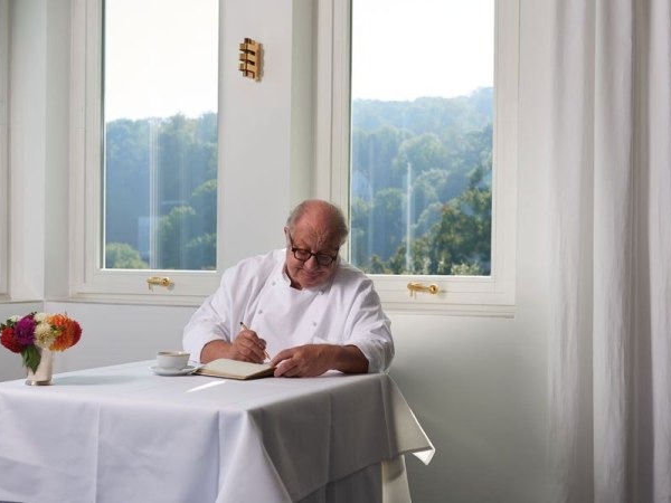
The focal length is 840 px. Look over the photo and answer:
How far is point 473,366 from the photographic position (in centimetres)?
323

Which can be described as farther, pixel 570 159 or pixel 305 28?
pixel 305 28

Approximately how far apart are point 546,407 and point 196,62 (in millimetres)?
2240

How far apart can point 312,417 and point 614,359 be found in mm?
1286

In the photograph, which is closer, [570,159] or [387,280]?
[570,159]

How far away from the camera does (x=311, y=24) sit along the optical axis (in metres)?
3.72

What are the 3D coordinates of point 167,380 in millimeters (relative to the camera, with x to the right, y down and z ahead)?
(-472, 363, 2368)

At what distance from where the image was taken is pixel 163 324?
387cm

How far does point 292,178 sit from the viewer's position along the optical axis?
359 cm

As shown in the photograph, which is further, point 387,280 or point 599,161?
point 387,280

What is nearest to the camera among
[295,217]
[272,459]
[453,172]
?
[272,459]

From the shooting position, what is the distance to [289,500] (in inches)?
74.3

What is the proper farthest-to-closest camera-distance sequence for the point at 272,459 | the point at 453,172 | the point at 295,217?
the point at 453,172
the point at 295,217
the point at 272,459

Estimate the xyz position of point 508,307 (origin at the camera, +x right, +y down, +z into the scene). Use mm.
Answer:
(697, 228, 3342)

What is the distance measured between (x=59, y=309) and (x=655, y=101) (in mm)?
2904

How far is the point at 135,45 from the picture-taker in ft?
13.7

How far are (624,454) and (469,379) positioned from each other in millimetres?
641

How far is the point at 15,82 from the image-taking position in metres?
4.26

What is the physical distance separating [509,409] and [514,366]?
17cm

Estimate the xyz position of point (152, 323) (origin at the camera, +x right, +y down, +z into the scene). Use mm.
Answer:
(-845, 334, 3907)

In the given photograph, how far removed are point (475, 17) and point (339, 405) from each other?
1.90 m

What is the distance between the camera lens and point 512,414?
3.17m

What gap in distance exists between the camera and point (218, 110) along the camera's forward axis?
3.82 meters
